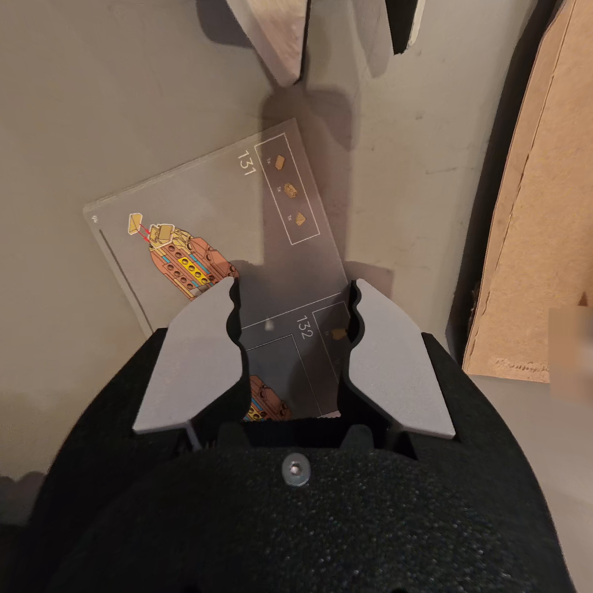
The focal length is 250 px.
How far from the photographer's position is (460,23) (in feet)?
0.395

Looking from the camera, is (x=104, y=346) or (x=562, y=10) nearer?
(x=562, y=10)

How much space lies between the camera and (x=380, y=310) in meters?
0.103

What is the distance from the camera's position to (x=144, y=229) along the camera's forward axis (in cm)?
14.3

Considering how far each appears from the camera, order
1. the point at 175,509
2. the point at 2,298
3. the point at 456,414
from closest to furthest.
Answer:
1. the point at 175,509
2. the point at 456,414
3. the point at 2,298

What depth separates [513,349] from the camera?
15.4 cm

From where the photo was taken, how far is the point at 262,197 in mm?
138

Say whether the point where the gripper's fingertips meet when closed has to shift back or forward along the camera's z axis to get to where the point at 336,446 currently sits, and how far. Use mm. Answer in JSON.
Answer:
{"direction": "forward", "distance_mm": 22}

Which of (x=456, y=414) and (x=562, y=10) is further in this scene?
(x=562, y=10)

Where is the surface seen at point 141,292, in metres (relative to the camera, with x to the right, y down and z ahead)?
(-0.094, -0.003, 0.151)

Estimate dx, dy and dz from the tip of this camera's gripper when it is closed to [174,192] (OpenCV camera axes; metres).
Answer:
(-0.068, -0.049, -0.006)

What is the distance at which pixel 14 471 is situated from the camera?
18.0 centimetres

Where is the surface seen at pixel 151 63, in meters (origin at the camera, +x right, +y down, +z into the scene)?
(-0.073, -0.118, 0.126)

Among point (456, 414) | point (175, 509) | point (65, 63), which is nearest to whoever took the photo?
point (175, 509)

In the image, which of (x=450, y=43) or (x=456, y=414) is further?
(x=450, y=43)

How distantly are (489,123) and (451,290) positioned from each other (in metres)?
0.089

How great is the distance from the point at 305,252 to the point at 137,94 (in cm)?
11.9

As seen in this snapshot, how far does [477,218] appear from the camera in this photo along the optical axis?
0.459 feet

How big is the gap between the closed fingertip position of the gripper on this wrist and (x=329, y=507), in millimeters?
110

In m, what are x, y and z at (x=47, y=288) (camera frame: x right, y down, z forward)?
(-0.151, -0.005, 0.151)

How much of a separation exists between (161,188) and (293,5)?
0.109 m

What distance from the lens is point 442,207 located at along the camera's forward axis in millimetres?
139

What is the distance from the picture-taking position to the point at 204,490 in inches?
1.83

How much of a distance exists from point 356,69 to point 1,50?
0.179 m

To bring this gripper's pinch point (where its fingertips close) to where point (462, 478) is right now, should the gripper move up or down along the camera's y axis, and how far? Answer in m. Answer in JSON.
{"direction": "down", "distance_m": 0.047}

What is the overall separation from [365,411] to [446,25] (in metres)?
0.179

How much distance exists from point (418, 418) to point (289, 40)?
0.336ft
